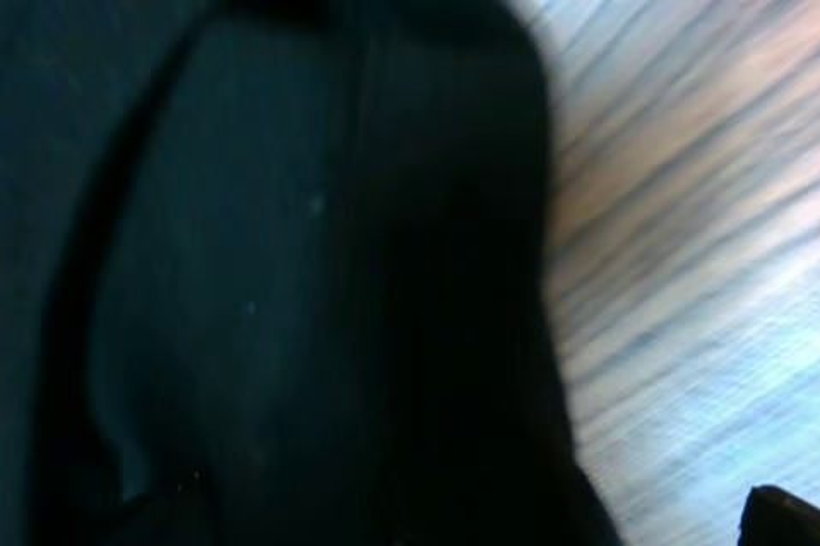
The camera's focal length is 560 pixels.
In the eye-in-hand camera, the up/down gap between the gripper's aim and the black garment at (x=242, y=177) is 42mm up.
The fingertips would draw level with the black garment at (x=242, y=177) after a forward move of 62mm.
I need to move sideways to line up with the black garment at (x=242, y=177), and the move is 56mm to the left.
